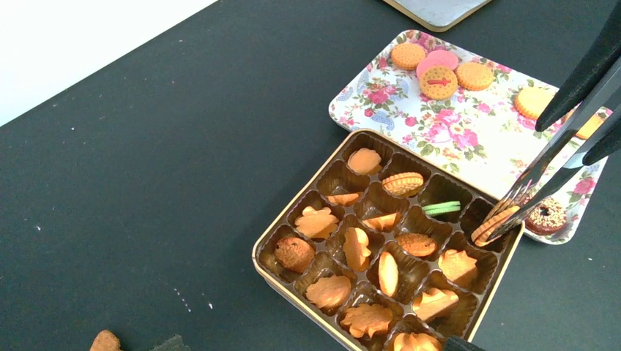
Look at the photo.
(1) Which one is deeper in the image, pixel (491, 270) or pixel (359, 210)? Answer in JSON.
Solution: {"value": "pixel (359, 210)"}
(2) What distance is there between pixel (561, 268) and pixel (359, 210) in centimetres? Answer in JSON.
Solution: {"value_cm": 20.6}
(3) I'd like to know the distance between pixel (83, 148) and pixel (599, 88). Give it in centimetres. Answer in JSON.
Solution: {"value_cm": 50.1}
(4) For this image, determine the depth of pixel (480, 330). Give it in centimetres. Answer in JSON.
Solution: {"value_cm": 28.4}
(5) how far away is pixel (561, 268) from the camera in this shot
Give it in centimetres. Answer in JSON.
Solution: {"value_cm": 30.8}
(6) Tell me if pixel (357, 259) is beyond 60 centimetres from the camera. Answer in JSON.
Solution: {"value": false}
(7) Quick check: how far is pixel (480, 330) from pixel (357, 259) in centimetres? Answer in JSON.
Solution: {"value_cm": 12.9}
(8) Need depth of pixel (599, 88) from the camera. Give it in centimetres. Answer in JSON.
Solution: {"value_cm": 13.5}
